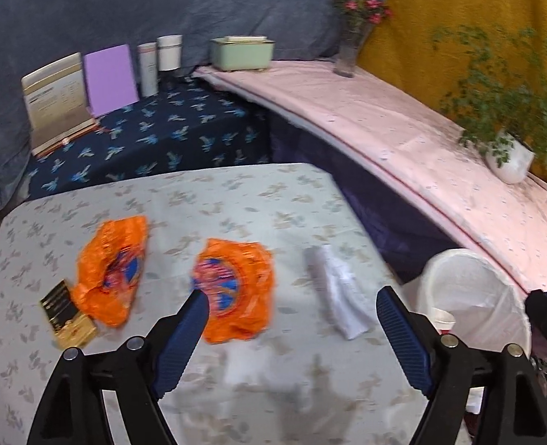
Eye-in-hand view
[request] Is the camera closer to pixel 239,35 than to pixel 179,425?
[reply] no
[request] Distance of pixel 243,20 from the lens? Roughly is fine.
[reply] around 0.72 m
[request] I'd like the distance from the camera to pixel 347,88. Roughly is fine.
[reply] around 0.77 m
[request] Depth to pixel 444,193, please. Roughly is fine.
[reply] around 0.39 m
